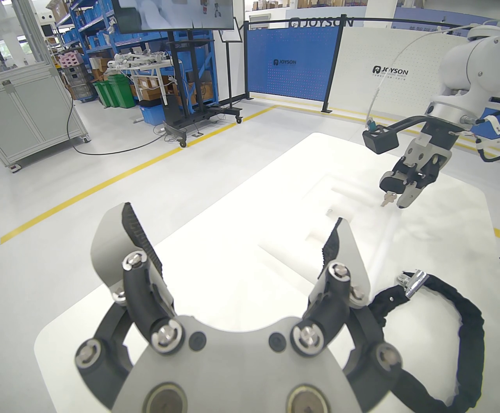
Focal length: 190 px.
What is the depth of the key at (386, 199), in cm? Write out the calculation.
True span ~ 3.8 cm
Opposite edges: (381, 206), (394, 192)
Span in pixels = sqrt((394 - 381)**2 + (206 - 192)**2) = 19 px
Depth = focal length * true span / span in pixels = 190 * 3.8 / 19 = 38.0 cm
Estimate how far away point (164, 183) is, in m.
1.622
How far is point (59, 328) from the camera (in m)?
0.257
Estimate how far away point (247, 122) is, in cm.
267.5
